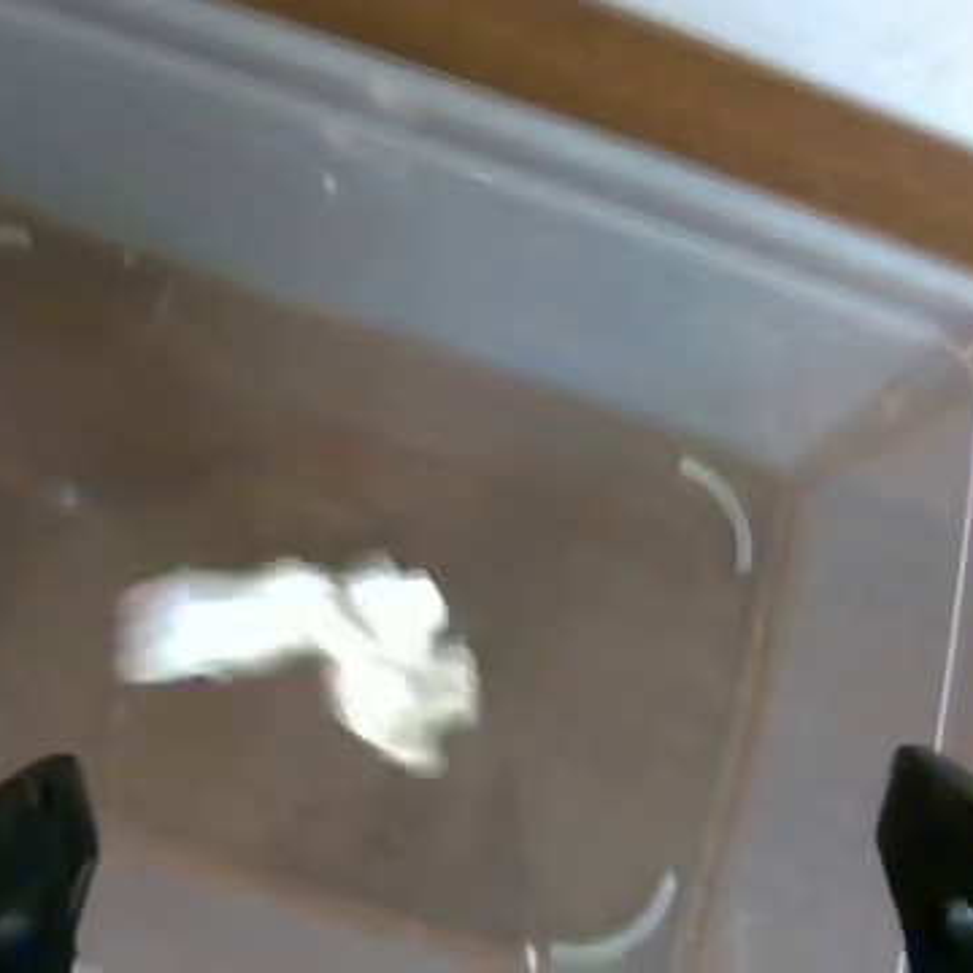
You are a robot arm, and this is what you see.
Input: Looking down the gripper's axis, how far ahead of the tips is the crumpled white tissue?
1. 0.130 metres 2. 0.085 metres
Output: 1. 0.130 metres
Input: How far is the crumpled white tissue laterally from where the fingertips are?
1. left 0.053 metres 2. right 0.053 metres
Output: 1. left 0.053 metres
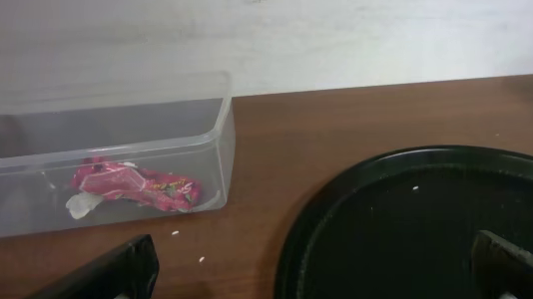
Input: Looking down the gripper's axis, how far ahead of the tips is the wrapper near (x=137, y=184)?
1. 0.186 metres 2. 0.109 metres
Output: 1. 0.186 metres
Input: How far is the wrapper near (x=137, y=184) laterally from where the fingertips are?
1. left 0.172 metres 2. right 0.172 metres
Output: 1. left 0.172 metres
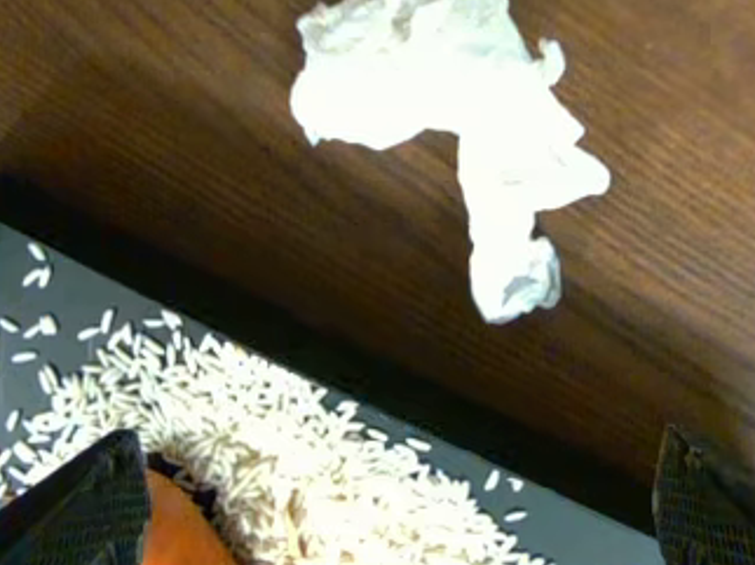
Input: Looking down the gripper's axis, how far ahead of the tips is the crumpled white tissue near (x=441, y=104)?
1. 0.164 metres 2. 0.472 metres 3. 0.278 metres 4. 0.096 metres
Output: 4. 0.096 metres
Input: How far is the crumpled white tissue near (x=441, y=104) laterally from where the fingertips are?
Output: Right 0.009 metres
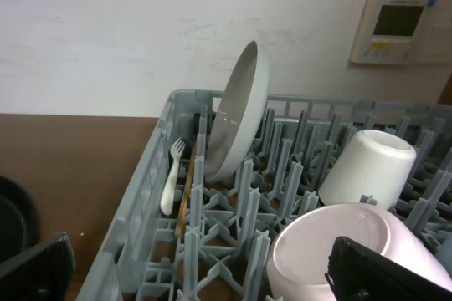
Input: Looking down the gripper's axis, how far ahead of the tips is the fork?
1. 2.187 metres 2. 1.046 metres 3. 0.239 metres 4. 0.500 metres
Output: 3. 0.239 metres
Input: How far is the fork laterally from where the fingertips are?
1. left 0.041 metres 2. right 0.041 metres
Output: 1. left 0.041 metres
